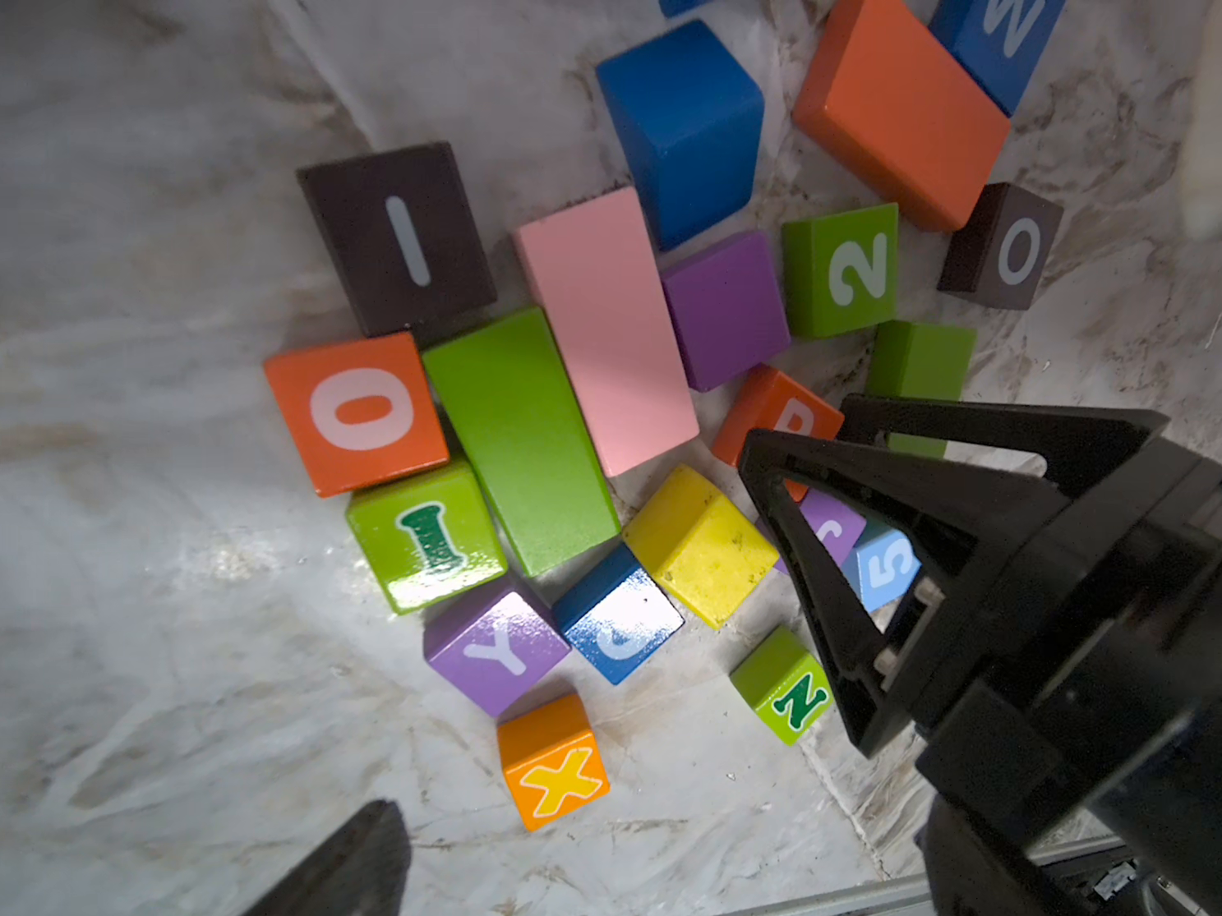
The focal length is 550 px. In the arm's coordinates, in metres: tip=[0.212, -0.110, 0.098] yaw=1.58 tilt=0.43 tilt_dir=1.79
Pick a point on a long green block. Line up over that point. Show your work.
Long green block: pixel (497, 375)
Where the gripper would land: (551, 589)
Error right in the picture ≈ -0.010 m
Error up in the picture ≈ 0.062 m
Picture right, in the arm's axes = (cos(yaw), sin(yaw)) = (cos(1.58), sin(1.58)) = (-0.009, 1.000)
Picture up, in the arm's axes = (-sin(yaw), cos(yaw)) = (-1.000, -0.009)
Move = error right × picture right + error up × picture up = -0.010 × (-0.009, 1.000) + 0.062 × (-1.000, -0.009) = (-0.062, -0.011) m
Goal = tip + move = (0.212, -0.110) + (-0.062, -0.011) = (0.150, -0.121) m
Distance to move = √((-0.062)² + (-0.011)²) = 0.063 m
Lined up already (within 0.02 m)? 0.063 ≥ 0.02, so no
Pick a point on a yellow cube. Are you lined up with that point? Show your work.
Yellow cube: pixel (694, 542)
Where the gripper would land: (551, 589)
Error right in the picture ≈ 0.034 m
Error up in the picture ≈ 0.020 m
Picture right, in the arm's axes = (cos(yaw), sin(yaw)) = (cos(1.58), sin(1.58)) = (-0.009, 1.000)
Picture up, in the arm's axes = (-sin(yaw), cos(yaw)) = (-1.000, -0.009)
Move = error right × picture right + error up × picture up = 0.034 × (-0.009, 1.000) + 0.020 × (-1.000, -0.009) = (-0.020, 0.034) m
Goal = tip + move = (0.212, -0.110) + (-0.020, 0.034) = (0.192, -0.076) m
Distance to move = √((-0.020)² + 0.034²) = 0.039 m
Lined up (within 0.02 m)? 0.039 ≥ 0.02, so no
